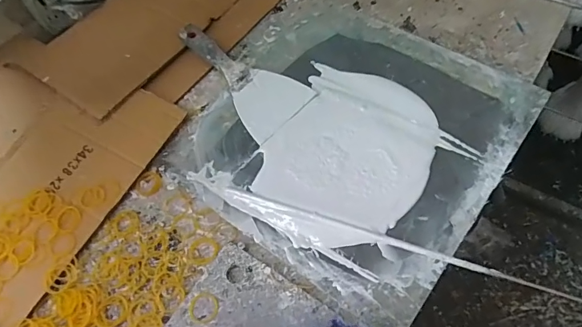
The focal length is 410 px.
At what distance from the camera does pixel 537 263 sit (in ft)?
3.45

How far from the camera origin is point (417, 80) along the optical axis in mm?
520

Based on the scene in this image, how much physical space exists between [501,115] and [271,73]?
281 mm

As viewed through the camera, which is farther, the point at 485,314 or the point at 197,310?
the point at 485,314

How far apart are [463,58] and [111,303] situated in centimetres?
50.1

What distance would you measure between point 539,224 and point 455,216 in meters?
0.81

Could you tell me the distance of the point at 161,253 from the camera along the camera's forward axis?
1.474ft

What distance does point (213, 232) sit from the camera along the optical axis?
18.03 inches

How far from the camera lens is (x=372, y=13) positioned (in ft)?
1.92

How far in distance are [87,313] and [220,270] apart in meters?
0.14

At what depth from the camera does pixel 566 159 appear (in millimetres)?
1169

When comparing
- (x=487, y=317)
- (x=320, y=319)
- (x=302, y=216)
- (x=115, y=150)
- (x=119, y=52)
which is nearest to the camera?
(x=320, y=319)

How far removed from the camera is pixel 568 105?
1003 millimetres

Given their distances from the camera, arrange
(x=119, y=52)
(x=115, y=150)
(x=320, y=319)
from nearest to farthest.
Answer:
(x=320, y=319) → (x=115, y=150) → (x=119, y=52)

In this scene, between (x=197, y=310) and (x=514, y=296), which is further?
(x=514, y=296)

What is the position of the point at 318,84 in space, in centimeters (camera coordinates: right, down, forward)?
(3.5, -10.2, 53.0)

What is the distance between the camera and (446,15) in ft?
1.87

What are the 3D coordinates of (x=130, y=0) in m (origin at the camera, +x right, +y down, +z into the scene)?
(-0.238, -0.242, 0.613)

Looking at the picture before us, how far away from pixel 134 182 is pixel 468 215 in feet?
1.24

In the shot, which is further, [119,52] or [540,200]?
[540,200]

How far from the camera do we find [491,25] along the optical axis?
55.6 centimetres

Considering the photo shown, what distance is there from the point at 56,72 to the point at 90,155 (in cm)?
14.0

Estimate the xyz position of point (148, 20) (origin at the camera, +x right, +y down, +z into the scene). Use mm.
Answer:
(-206, -206, 596)
